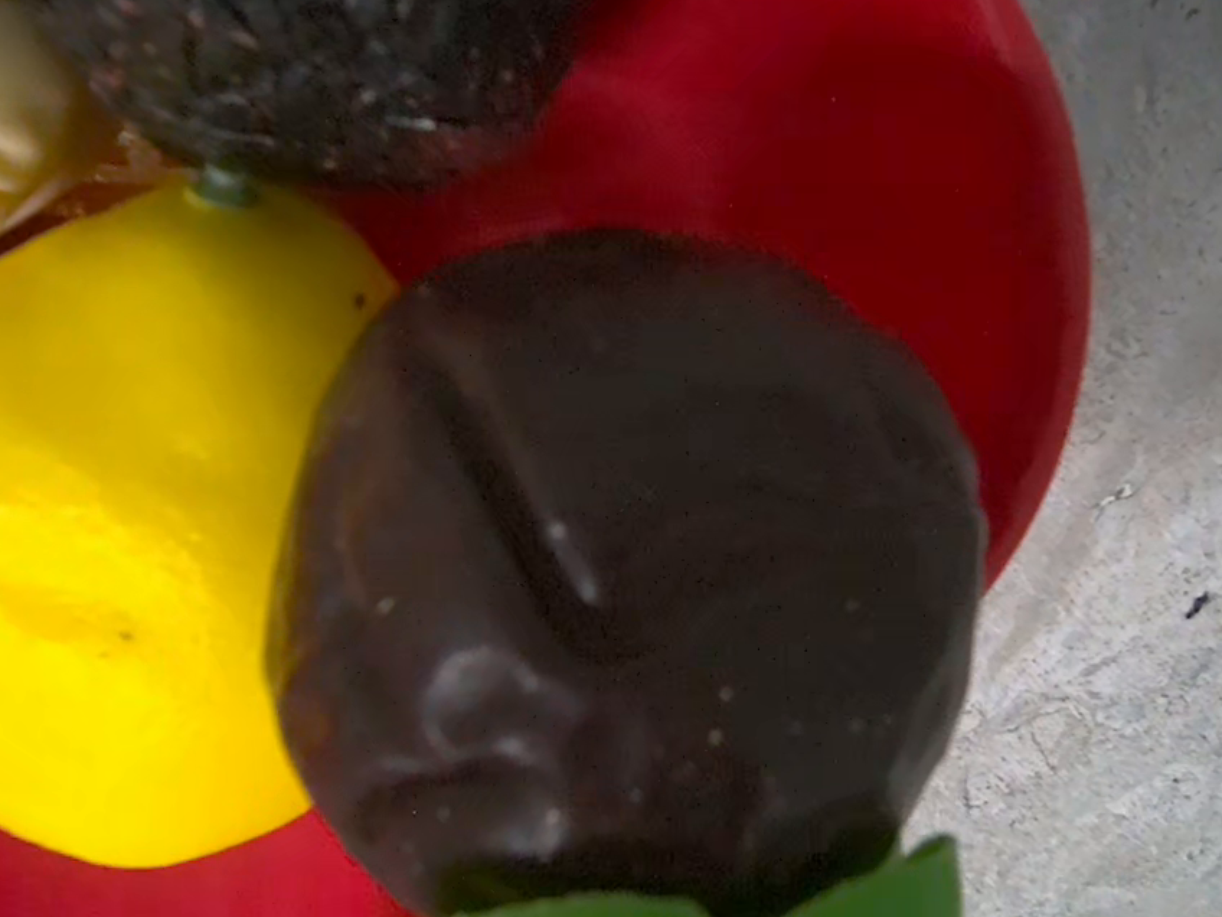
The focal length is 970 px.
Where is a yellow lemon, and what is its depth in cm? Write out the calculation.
Position in the image: (69, 459)
Edge pixels: (34, 841), (141, 198)
Size in pixels = √((141 − 34)² + (841 − 198)²) = 652 px
Physical size ≈ 6.7 cm
Distance = focal length × physical size ÷ size in pixels = 970 × 6.7 ÷ 652 = 10.0 cm
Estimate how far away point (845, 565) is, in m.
0.08
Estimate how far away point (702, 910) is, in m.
0.07
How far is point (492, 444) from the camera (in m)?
0.08
